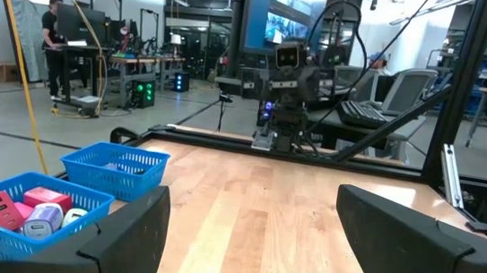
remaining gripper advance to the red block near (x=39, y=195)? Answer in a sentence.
The approach depth from the fingertips to the red block near (x=39, y=195) is about 22.6 cm.

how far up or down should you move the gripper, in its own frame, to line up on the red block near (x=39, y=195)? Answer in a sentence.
For the arm to point straight at the red block near (x=39, y=195), its up/down shift in the gripper frame is 13.2 cm down.

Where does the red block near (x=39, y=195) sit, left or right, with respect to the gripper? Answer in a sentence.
To center on the red block near (x=39, y=195), the arm must translate left.

